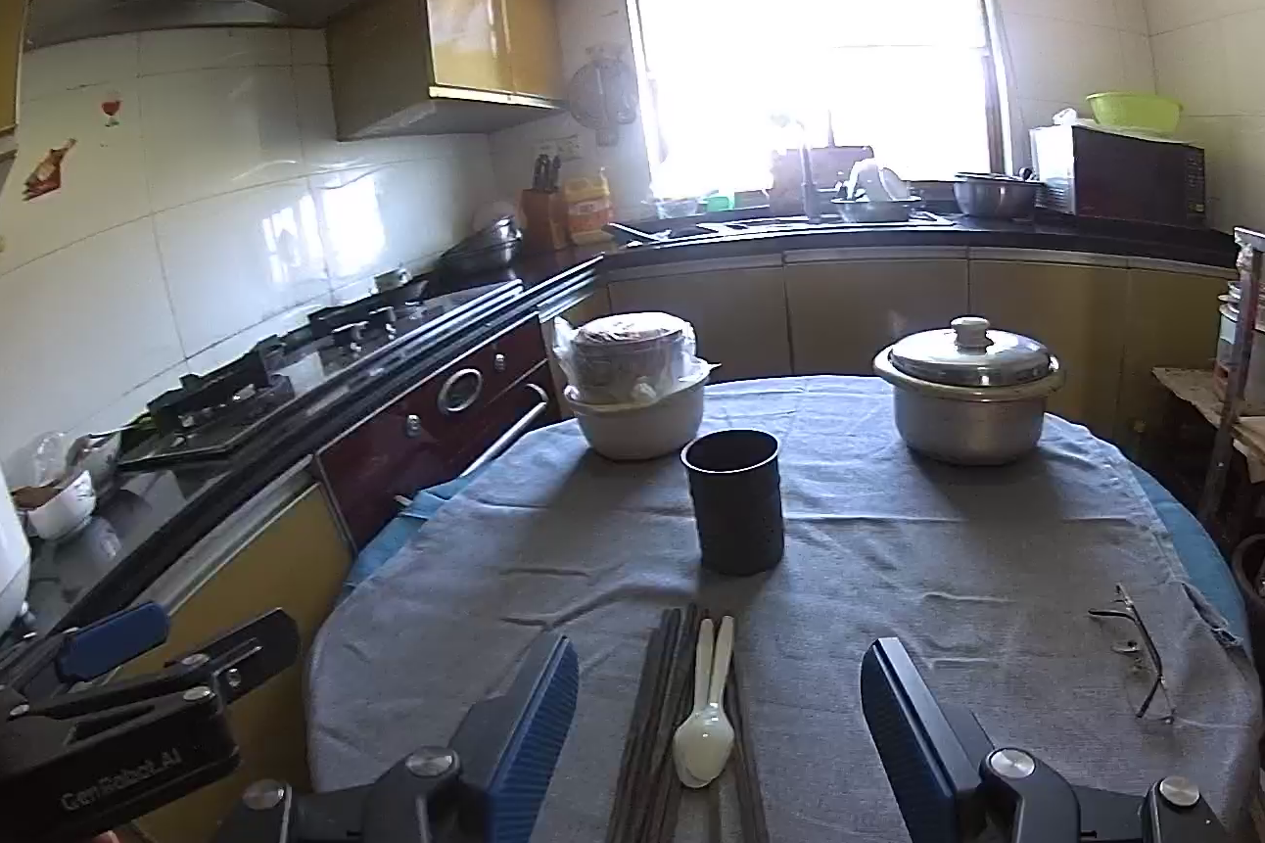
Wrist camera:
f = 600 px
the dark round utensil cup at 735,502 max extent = 5.0 in
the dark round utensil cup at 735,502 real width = 2.8 in
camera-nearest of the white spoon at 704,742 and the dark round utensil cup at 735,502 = the white spoon
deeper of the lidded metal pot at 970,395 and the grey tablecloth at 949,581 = the lidded metal pot
